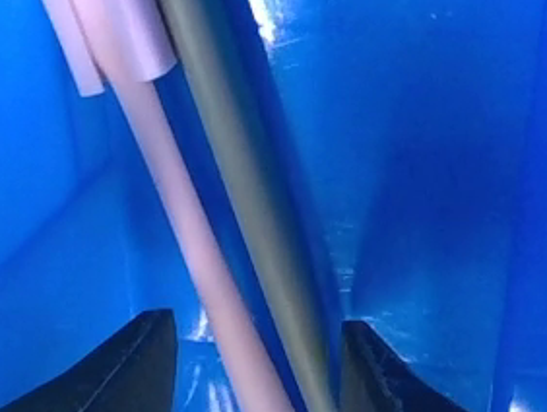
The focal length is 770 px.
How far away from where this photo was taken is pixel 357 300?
0.153m

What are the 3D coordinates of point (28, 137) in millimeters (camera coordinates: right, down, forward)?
(-39, -11, 122)

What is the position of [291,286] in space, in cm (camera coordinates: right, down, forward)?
(0.3, 1.5, 14.4)

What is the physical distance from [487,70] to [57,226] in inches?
3.11

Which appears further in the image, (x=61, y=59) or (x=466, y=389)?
(x=466, y=389)

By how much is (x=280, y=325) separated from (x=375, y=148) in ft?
0.126

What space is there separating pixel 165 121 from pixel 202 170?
0.012 m

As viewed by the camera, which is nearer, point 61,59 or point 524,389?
point 61,59

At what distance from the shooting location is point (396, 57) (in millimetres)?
134

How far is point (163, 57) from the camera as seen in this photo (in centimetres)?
12.4

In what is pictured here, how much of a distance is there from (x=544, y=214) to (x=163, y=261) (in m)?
0.076

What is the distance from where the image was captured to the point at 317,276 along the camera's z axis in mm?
152

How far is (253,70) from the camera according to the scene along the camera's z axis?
13.8cm

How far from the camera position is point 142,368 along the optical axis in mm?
117

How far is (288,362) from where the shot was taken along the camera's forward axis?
0.154 meters

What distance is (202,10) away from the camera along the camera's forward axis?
0.412ft

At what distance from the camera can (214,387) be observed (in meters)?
0.170

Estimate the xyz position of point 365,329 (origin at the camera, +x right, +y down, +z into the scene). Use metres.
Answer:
(0.016, 0.021, 0.132)

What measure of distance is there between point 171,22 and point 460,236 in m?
0.066

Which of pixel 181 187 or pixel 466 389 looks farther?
pixel 466 389
